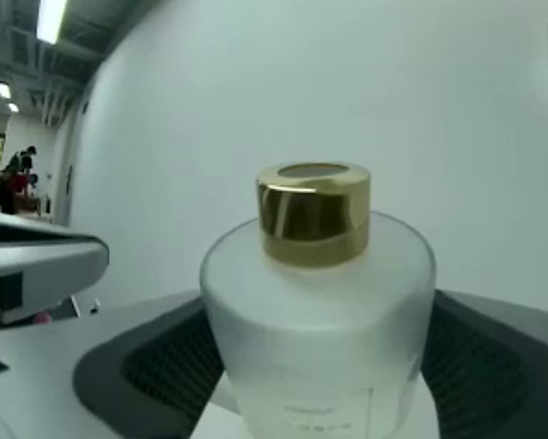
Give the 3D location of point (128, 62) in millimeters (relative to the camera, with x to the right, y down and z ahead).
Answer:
(-958, -930, 1510)

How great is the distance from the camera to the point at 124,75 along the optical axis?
1.509 metres

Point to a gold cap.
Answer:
(313, 212)

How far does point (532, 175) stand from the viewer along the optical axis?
0.245 m

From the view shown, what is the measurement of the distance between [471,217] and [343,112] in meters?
0.263

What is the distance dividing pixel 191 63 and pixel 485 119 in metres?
0.899

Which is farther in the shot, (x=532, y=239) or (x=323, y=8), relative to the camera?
(x=323, y=8)

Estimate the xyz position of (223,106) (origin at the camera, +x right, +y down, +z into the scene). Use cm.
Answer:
(-14.0, -28.8, 68.9)

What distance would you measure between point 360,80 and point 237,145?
12.83 inches

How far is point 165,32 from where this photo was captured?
110.4 cm

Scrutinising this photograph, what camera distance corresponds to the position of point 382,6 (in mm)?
370

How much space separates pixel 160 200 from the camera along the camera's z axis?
0.917m

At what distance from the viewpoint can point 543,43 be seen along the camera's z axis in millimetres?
207

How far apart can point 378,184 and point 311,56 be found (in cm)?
29.8

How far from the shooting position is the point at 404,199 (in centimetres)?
36.5

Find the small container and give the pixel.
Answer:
[319, 321]

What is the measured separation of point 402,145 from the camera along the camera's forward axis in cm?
36.3

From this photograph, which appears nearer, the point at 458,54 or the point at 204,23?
the point at 458,54

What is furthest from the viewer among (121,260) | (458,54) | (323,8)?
(121,260)
